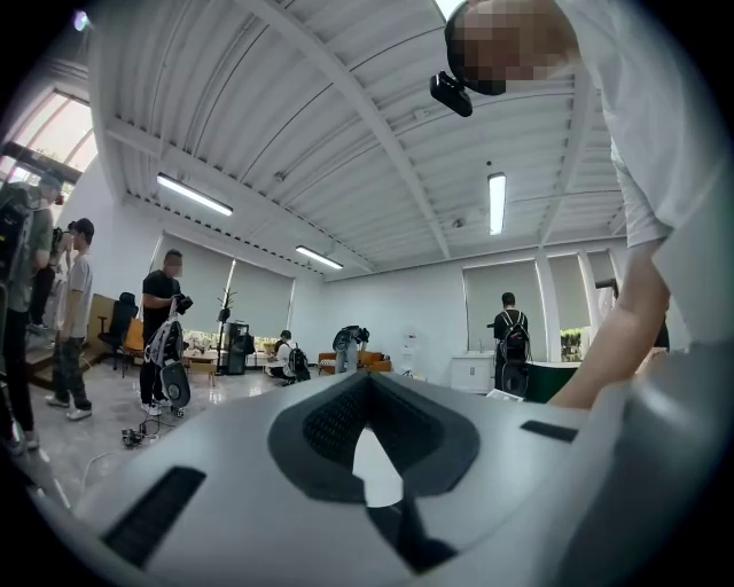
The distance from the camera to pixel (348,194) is 7 feet.
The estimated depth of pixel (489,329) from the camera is 9 feet.
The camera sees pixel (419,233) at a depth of 10 feet.
